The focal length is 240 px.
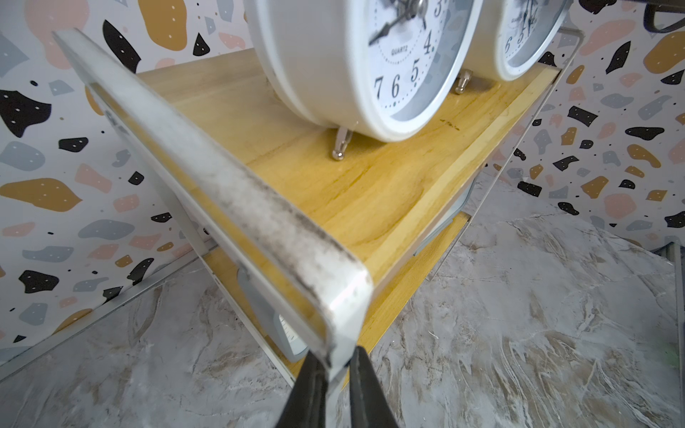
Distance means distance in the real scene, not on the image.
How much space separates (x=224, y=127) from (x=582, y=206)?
0.857 metres

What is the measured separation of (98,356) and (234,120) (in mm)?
430

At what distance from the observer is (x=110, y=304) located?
1.290 ft

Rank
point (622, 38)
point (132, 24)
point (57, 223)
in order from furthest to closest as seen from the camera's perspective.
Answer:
point (622, 38) > point (57, 223) > point (132, 24)

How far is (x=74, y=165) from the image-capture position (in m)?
0.292

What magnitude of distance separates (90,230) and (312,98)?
42.5cm

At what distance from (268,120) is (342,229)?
0.252 ft

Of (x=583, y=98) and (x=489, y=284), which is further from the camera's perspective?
(x=583, y=98)

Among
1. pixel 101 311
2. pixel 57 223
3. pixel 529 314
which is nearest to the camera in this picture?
pixel 57 223

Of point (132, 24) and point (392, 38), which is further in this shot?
point (132, 24)

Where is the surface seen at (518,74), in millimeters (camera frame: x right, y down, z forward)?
(116, -89, 155)

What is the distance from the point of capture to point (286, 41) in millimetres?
76

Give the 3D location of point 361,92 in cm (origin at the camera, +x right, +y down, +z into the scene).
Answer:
(0.7, -3.7, 7.3)

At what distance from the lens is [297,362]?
0.682 feet

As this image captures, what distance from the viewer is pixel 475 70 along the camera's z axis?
6.13 inches

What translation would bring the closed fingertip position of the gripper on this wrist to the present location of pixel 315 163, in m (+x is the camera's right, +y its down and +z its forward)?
(-0.010, -0.075, 0.010)

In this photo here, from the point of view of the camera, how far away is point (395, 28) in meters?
0.084

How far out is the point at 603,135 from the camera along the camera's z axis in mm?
537

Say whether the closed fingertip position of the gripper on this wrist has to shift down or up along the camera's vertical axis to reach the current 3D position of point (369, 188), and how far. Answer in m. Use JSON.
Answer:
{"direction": "up", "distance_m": 0.063}

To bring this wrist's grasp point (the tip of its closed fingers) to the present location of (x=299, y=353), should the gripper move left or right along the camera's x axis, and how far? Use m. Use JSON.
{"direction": "left", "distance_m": 0.032}

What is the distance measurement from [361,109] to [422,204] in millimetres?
41

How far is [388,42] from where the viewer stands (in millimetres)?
85

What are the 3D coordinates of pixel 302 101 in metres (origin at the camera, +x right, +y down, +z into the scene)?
(-0.014, -0.044, 0.093)

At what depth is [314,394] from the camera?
68 mm

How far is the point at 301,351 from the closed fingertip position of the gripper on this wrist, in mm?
118

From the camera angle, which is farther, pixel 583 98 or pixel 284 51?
pixel 583 98

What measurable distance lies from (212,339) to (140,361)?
0.095 metres
